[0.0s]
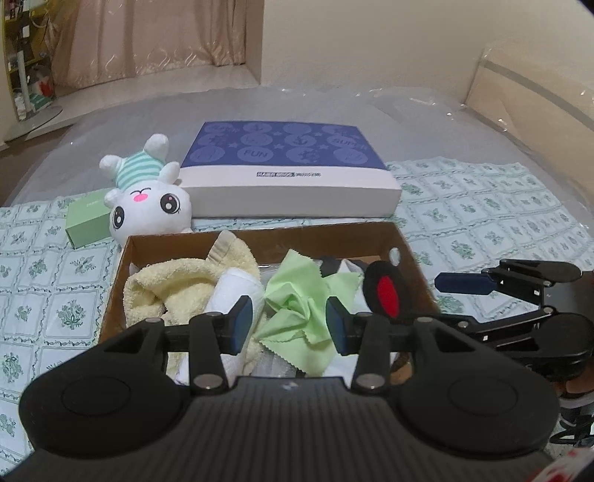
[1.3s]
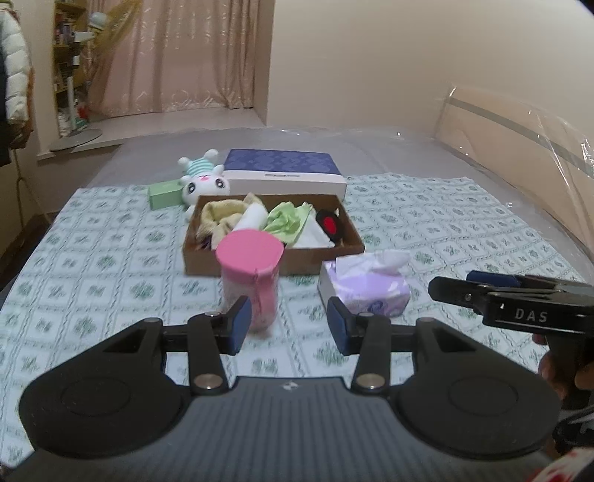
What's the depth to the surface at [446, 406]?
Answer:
1.8 inches
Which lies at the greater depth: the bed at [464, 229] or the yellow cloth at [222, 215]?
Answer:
the bed
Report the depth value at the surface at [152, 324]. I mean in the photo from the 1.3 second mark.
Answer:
3.5 inches
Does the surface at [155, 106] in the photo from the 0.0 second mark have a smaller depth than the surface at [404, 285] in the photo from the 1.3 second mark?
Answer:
no
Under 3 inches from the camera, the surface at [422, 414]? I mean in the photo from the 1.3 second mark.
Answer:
yes
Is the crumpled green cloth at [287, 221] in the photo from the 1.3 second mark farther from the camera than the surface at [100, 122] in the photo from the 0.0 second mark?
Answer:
no
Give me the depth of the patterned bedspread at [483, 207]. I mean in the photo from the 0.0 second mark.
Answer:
19.2 inches
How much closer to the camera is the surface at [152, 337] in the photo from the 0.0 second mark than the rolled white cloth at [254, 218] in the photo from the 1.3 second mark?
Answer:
18.7 inches
